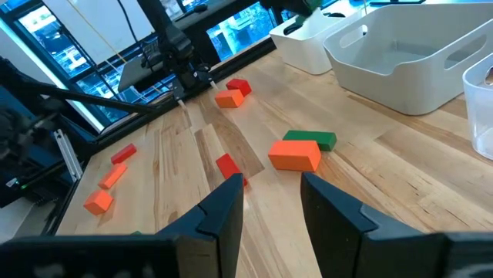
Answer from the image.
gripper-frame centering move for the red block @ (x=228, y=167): 4 cm left and 12 cm down
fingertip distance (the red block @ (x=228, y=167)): 28 cm
